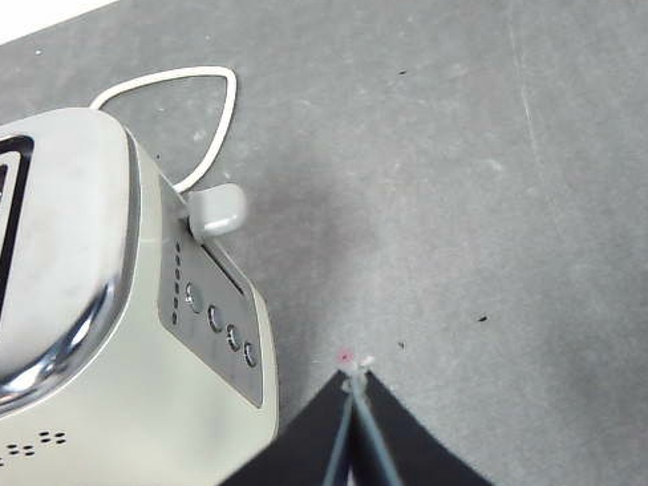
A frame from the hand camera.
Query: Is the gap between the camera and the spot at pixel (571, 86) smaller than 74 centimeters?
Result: yes
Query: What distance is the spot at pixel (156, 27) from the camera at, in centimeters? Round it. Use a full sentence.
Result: The spot at pixel (156, 27) is at a depth of 67 centimeters.
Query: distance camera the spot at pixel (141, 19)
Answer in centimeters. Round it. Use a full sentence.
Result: From the viewpoint of this photo, the spot at pixel (141, 19) is 69 centimeters away.
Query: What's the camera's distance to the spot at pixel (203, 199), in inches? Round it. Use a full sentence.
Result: Relative to the camera, the spot at pixel (203, 199) sits at a depth of 12 inches.
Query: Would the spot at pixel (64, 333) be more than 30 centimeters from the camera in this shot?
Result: no
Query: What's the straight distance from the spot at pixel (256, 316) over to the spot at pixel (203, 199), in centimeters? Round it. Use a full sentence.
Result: The direct distance between the spot at pixel (256, 316) and the spot at pixel (203, 199) works out to 9 centimeters.
